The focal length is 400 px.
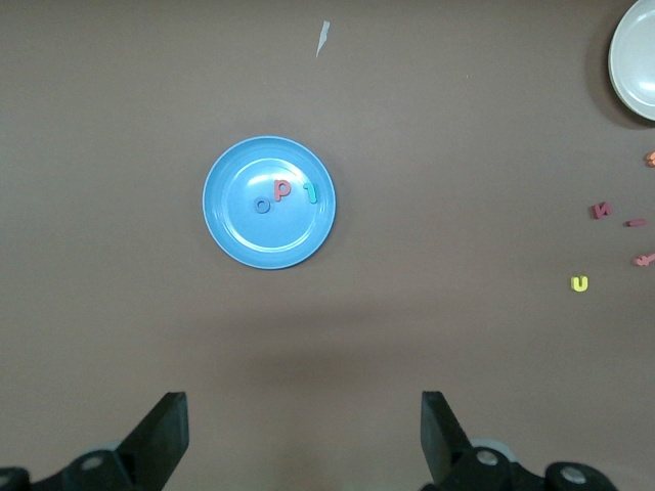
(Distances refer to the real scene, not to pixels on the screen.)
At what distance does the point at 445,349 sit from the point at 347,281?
198mm

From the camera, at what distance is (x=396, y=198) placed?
2.040 feet

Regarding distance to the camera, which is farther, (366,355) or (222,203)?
(366,355)

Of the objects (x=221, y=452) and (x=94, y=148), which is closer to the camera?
(x=94, y=148)

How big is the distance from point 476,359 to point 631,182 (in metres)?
0.38

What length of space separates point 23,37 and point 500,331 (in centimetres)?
85.9

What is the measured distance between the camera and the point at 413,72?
0.60 meters

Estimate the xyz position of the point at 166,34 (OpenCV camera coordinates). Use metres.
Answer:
(-0.244, -0.320, 0.583)

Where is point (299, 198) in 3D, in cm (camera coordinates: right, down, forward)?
(-4.8, -7.8, 61.0)

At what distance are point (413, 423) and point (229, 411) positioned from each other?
30.7cm

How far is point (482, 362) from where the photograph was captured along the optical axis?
655mm

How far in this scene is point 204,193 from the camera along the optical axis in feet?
1.92

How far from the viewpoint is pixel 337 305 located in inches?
25.05

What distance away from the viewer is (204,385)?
64.3 cm

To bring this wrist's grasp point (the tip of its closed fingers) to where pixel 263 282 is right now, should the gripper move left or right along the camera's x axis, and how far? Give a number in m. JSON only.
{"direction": "left", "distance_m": 0.096}

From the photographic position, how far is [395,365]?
2.132 feet

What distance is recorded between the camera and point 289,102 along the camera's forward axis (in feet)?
1.97

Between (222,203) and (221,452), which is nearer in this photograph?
(222,203)

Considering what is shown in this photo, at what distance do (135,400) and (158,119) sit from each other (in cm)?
45.0

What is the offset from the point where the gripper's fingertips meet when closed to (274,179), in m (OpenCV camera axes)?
(-0.075, -0.170, 0.442)

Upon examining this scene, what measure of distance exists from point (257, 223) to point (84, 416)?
42.8 cm

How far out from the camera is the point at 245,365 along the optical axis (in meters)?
0.64

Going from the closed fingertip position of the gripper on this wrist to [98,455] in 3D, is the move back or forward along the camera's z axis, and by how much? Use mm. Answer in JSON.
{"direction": "back", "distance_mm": 59}

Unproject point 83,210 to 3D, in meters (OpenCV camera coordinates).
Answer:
(-0.381, -0.061, 0.607)

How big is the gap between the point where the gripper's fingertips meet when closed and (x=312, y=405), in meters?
0.53
